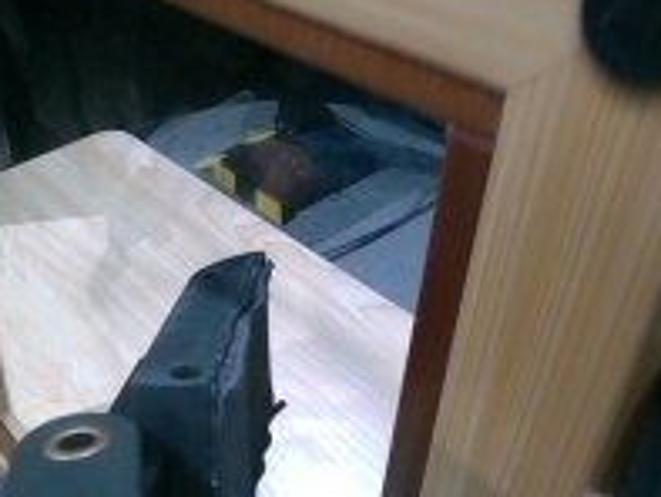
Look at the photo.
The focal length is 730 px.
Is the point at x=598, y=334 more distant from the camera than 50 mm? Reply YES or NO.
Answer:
YES.
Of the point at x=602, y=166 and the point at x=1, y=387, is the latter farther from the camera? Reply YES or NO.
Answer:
YES.
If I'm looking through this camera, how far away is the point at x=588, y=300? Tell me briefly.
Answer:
About 69 mm from the camera.
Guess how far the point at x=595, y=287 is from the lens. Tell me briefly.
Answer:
Roughly 68 mm from the viewpoint.
